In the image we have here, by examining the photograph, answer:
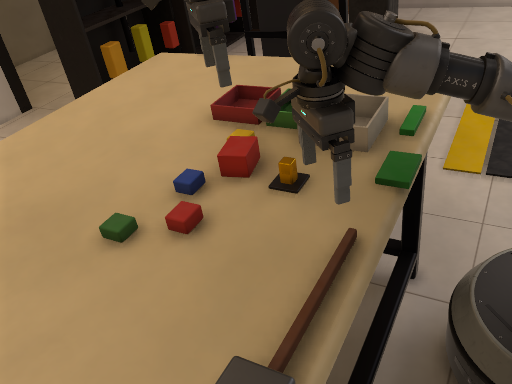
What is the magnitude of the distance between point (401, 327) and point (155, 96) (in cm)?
103.2

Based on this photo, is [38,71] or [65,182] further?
[38,71]

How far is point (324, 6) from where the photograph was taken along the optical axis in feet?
1.794

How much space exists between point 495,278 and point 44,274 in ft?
3.614

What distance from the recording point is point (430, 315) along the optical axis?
1.478 meters

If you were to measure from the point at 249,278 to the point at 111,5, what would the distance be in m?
3.375

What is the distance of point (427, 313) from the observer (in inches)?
58.50

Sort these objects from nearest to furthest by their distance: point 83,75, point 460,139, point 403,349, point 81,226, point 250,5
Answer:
point 81,226 < point 403,349 < point 460,139 < point 83,75 < point 250,5

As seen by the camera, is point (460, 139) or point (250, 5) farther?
point (250, 5)

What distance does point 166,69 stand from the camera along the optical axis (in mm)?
1535

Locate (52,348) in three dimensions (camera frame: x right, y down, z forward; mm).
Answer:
(-272, 209, 619)

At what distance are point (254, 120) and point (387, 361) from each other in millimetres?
819

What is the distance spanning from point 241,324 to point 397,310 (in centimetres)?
88.9

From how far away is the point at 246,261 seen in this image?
0.708 metres

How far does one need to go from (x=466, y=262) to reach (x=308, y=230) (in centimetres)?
112.9

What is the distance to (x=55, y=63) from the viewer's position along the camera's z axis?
454.0cm

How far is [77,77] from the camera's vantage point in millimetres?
3207

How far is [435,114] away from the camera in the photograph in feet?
3.360

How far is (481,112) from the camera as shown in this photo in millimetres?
581

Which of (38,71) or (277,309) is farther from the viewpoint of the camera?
(38,71)

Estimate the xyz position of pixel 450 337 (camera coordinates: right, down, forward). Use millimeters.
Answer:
(520, 389, 1239)

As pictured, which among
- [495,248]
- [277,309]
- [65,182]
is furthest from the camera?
[495,248]

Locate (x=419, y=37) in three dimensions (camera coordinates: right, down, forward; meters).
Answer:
(0.197, -0.186, 0.557)
